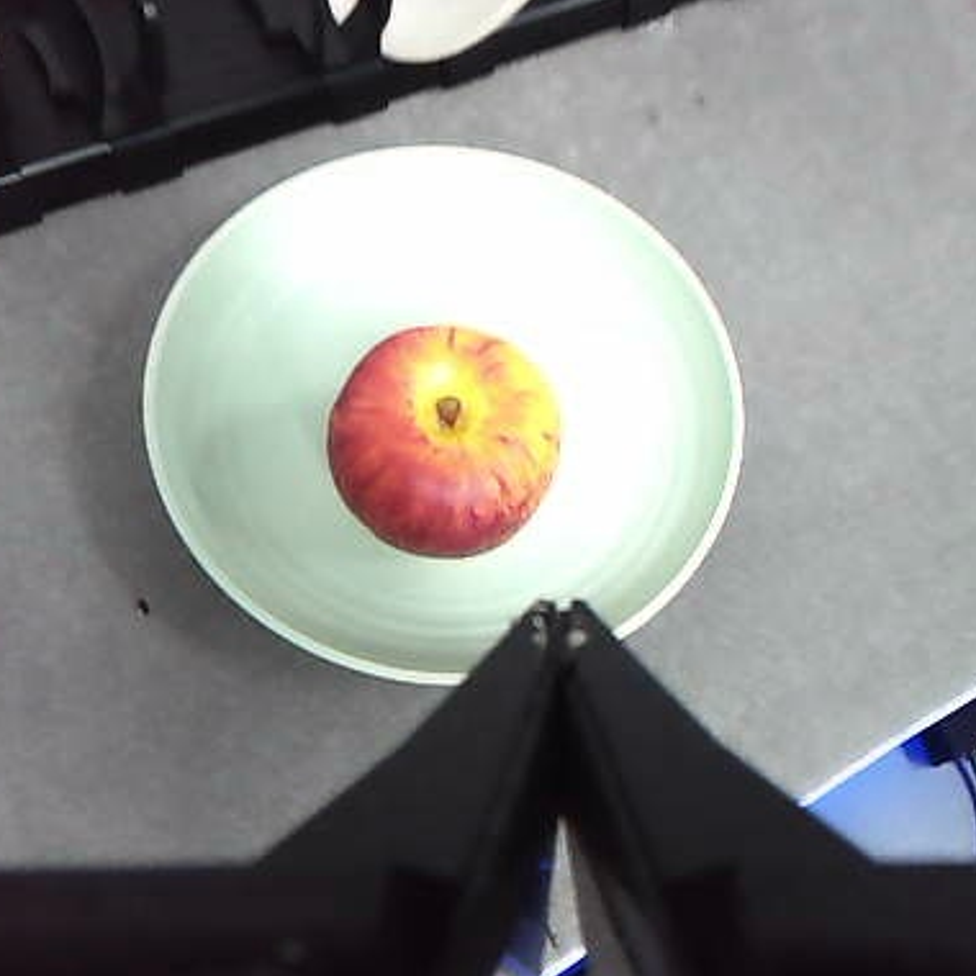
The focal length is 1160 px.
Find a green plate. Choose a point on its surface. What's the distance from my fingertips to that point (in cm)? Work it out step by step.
Where the fingertips would meet: at (557, 640), depth ~ 13.3 cm
Green plate: at (376, 242), depth ~ 43.0 cm
Forward = object depth - fingertip depth = 43.0 - 13.3 = 29.7 cm
Right of the fingertips ~ -6.7 cm
Down from the fingertips ~ -8.7 cm
Total distance = sqrt(forward**2 + right**2 + down**2) = sqrt(29.7**2 + (-6.7)**2 + (-8.7)**2) = 31.7 cm
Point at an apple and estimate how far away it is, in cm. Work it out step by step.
Location: (445, 427)
Edges: (327, 441), (558, 441)
Size in the image = 558 - 327 = 231 px
Real size ~ 6.9 cm
Distance = focal length * real size / size in the image = 1160 * 6.9 / 231 = 34.6 cm
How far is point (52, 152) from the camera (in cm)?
41.6
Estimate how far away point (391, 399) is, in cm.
34.0
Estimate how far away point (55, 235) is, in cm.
42.3
